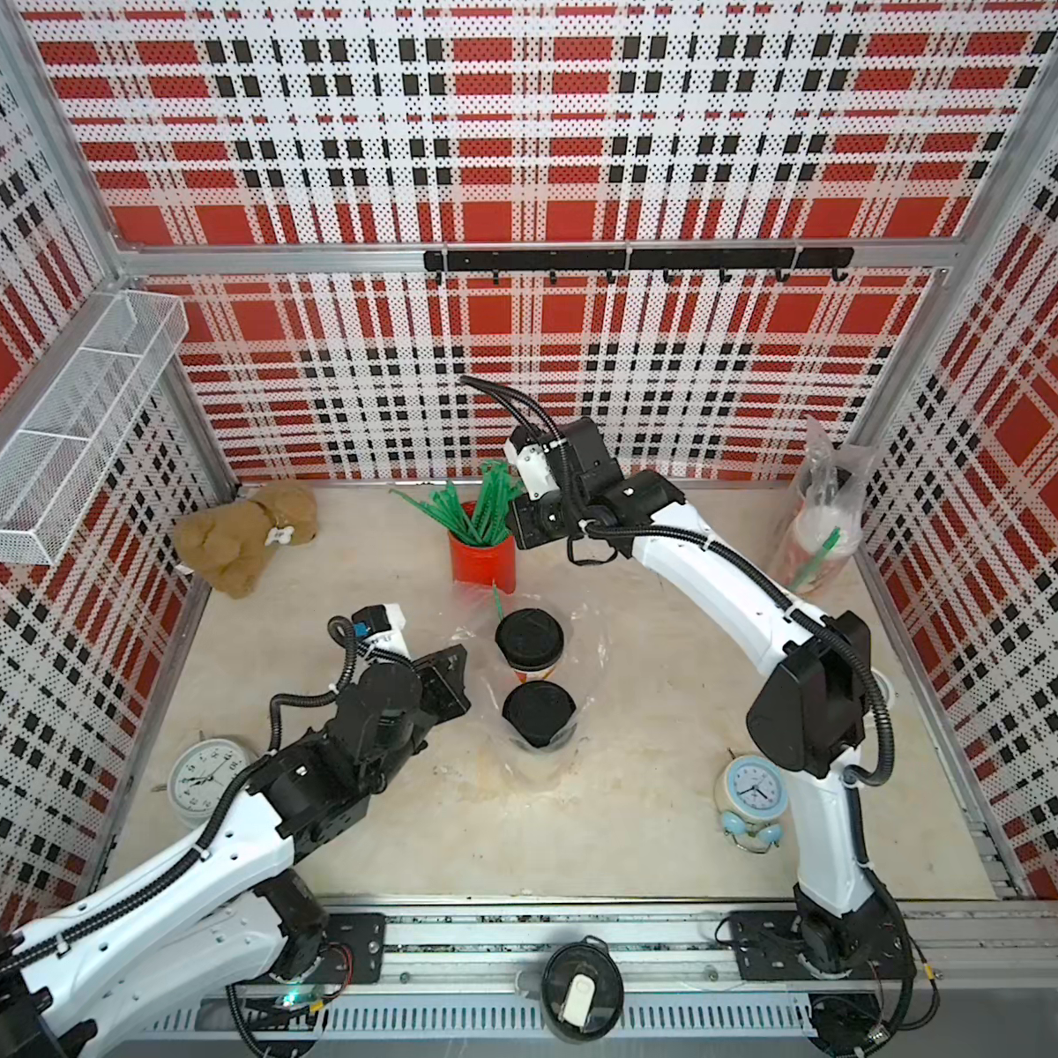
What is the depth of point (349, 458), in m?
1.245
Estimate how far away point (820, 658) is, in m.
0.582
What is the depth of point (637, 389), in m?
1.127
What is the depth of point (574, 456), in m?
0.670
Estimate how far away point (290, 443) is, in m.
1.207
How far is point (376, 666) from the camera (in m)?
0.581
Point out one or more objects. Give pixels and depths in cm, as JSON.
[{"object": "brown teddy bear", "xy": [288, 510], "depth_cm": 105.3}]
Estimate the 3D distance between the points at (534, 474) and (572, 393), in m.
0.402
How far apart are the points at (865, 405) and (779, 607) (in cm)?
76.9
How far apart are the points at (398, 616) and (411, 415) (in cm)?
57.6
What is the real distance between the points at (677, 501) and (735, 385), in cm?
59.7
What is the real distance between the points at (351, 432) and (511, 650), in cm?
59.6
